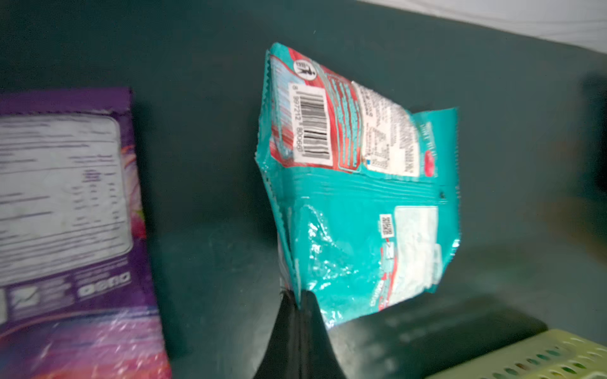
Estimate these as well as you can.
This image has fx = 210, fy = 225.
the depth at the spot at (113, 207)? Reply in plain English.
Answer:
10.2 cm.
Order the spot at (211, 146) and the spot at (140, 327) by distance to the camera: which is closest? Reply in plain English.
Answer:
The spot at (140, 327) is closer to the camera.
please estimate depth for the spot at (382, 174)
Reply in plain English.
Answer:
It's 12.0 cm away.
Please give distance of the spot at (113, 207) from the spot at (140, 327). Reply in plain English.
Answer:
Around 5.6 cm.
